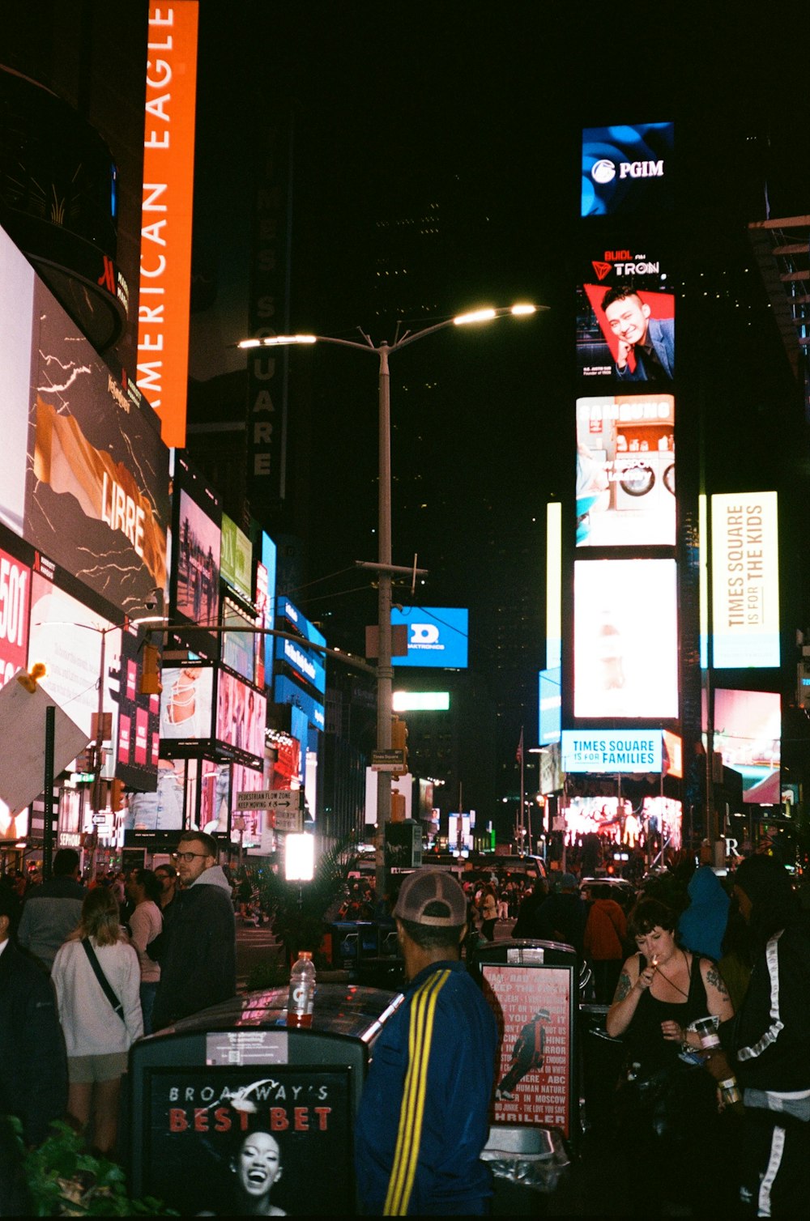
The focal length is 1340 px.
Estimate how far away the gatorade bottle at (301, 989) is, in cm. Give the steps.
Edges: (305, 951), (298, 1028)
True size ≈ 34.7 cm
Apparent size = sqrt((305 - 298)^2 + (1028 - 951)^2) = 77 px
Depth = focal length * true size / apparent size = 1340 * 34.7 / 77 = 603.9 cm
